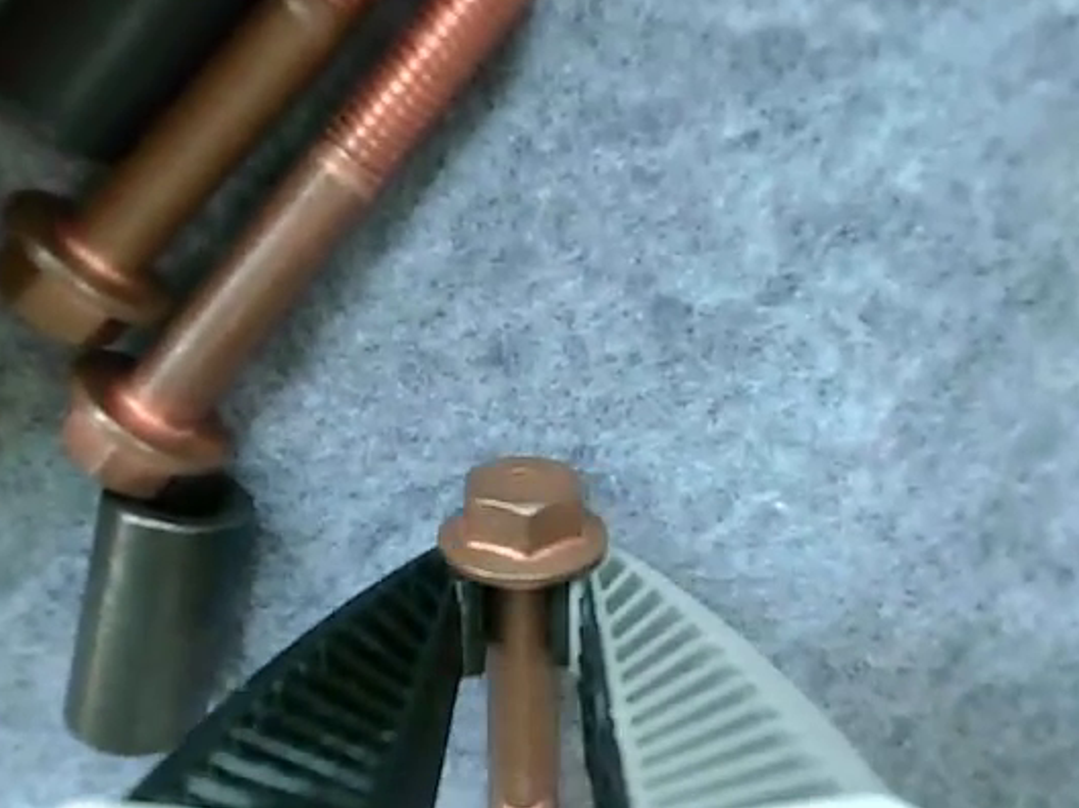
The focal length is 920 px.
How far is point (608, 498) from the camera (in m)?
0.115
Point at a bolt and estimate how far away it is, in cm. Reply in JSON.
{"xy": [523, 745], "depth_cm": 11.8}
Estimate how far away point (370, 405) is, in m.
0.113
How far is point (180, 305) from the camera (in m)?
0.104
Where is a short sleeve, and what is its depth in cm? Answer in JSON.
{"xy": [153, 615], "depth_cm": 10.7}
